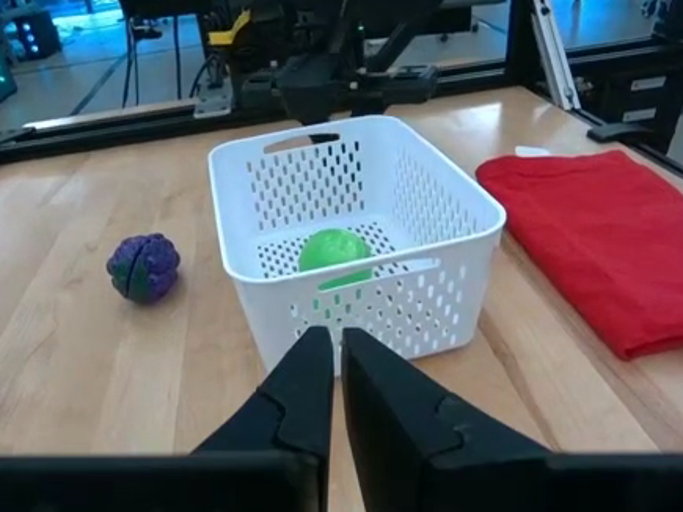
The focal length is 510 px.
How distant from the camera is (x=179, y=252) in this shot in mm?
420

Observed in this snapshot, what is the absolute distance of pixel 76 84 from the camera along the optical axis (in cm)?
359.8

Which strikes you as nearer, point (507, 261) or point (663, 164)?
point (507, 261)

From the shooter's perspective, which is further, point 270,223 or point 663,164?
point 663,164

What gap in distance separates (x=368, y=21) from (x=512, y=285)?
23.5cm

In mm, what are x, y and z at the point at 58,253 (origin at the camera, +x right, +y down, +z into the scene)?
(-253, -2, 432)

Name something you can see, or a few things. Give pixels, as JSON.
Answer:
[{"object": "tupperware", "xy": [259, 277]}]

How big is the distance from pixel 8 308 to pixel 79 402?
139 mm

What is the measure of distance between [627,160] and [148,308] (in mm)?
404

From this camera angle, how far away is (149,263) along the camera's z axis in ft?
1.142

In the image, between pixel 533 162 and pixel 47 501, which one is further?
pixel 533 162

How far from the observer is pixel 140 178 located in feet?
1.804

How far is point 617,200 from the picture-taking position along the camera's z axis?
0.404 m

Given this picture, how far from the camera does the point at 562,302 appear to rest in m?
0.333

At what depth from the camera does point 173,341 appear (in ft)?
1.078

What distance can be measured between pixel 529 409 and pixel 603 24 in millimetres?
3630

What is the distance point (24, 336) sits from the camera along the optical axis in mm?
341

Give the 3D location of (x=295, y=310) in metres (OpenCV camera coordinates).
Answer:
(-0.023, 0.027, 0.251)
